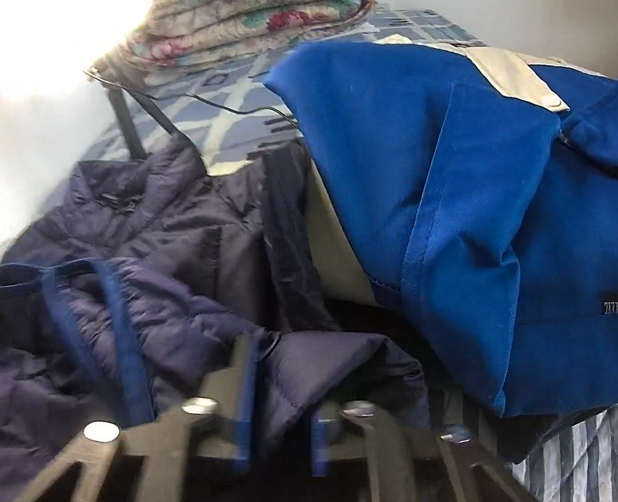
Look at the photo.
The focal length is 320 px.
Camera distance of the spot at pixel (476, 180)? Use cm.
11.4 centimeters
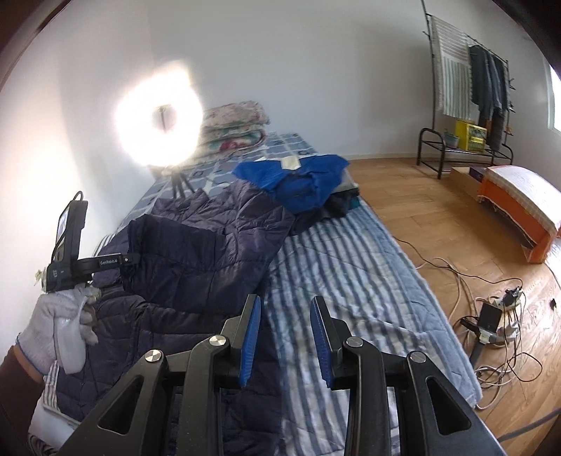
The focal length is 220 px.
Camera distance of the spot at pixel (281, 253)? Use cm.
47.4 centimeters
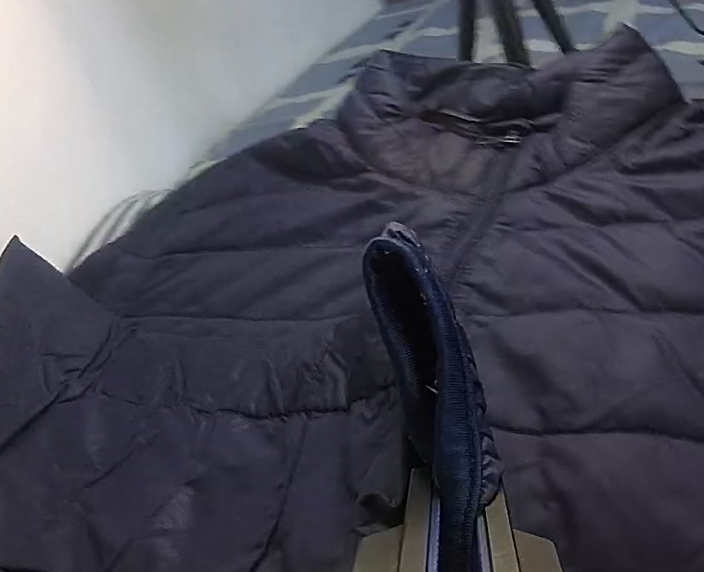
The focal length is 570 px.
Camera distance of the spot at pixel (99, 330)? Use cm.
35.7 centimeters
